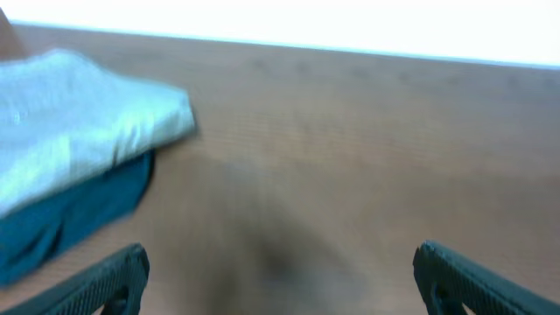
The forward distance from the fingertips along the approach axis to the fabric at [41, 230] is 5.0 in.
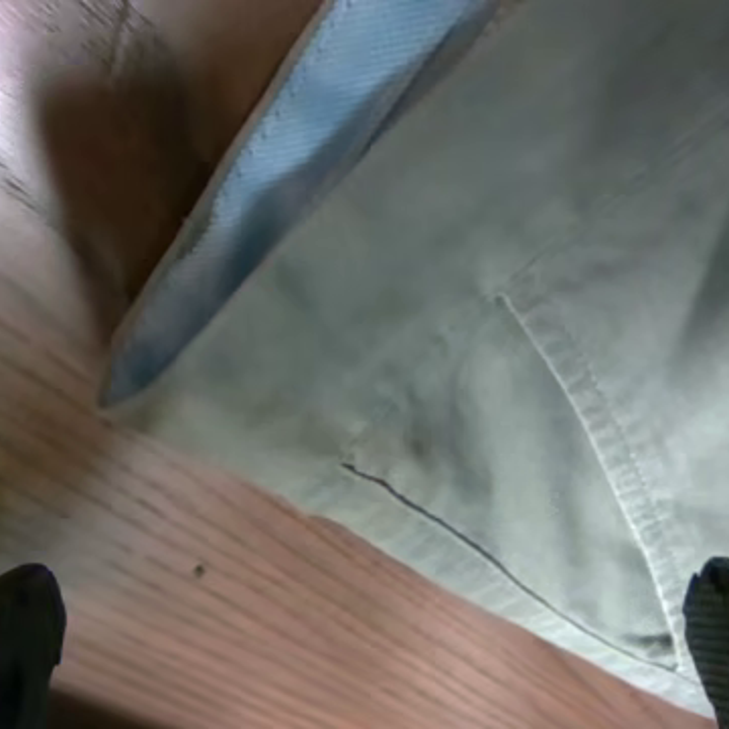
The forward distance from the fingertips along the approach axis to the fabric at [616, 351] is 2.1 in.
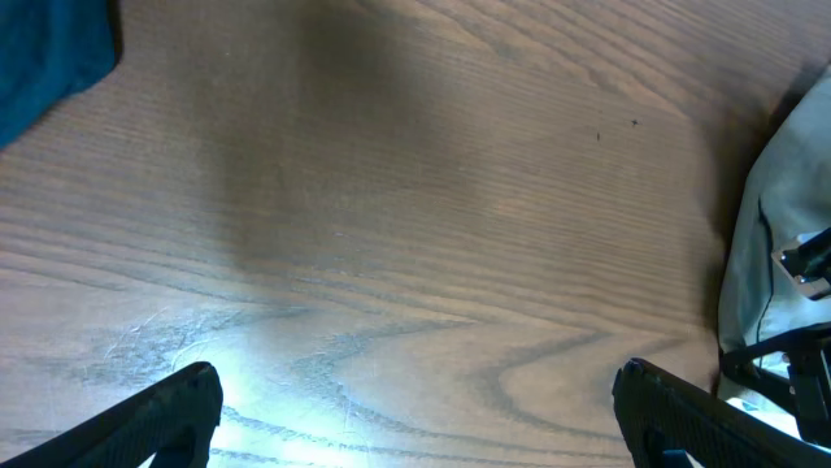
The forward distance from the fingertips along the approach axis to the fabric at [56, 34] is 5.3 in.
